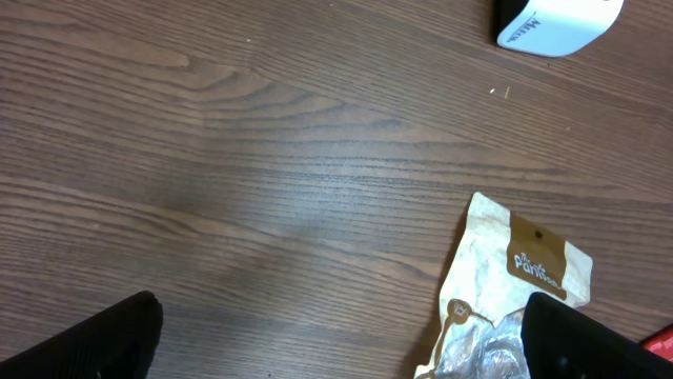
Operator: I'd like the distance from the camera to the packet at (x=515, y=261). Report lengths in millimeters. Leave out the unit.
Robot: 334
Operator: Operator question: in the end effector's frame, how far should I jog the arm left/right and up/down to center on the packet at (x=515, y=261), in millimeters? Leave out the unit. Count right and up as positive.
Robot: [+175, -137]
